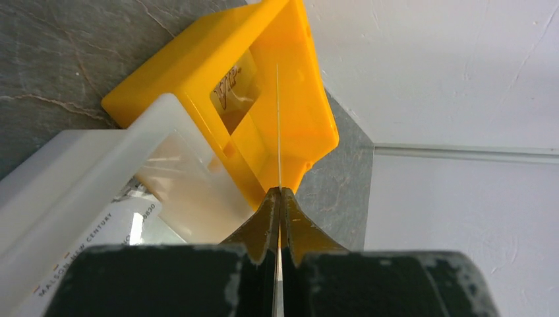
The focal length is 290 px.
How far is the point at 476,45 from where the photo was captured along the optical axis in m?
0.286

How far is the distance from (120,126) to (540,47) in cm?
37.3

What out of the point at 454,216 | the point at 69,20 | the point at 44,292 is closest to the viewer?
the point at 44,292

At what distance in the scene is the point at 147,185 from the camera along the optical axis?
0.480 feet

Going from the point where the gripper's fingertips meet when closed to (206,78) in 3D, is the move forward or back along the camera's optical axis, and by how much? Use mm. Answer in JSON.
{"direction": "back", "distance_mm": 38}

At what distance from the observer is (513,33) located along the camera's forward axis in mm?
261

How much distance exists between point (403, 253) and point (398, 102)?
47.4 cm

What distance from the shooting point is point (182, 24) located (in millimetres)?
195

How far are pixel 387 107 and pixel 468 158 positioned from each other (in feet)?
1.183

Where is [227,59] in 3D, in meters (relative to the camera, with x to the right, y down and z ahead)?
(-0.024, -0.043, 0.122)

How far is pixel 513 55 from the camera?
29.5 centimetres

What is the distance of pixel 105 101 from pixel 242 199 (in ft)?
0.289

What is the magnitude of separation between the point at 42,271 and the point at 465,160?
818 mm

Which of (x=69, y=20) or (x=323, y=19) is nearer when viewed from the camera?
(x=69, y=20)

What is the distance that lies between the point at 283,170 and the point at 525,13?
24.3 cm

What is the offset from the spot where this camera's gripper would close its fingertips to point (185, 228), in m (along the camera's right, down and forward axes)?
(-0.060, 0.025, 0.030)

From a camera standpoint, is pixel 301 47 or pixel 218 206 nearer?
pixel 218 206

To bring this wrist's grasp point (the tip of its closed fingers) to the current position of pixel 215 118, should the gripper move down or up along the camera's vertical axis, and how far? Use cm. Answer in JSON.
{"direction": "up", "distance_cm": 3.5}

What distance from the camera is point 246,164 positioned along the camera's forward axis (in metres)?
0.137

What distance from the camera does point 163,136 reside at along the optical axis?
97 mm

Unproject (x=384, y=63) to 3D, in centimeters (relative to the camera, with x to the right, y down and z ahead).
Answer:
(12.2, -11.6, 34.5)

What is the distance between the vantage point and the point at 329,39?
0.310 m

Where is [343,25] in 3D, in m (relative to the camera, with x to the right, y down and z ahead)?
(0.059, -0.133, 0.282)

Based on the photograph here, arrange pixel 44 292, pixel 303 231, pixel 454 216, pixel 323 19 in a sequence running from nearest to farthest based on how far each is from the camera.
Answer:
pixel 303 231
pixel 44 292
pixel 323 19
pixel 454 216

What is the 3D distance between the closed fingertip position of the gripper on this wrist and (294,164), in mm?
132

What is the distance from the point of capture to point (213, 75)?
115 mm

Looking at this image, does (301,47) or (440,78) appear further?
(440,78)
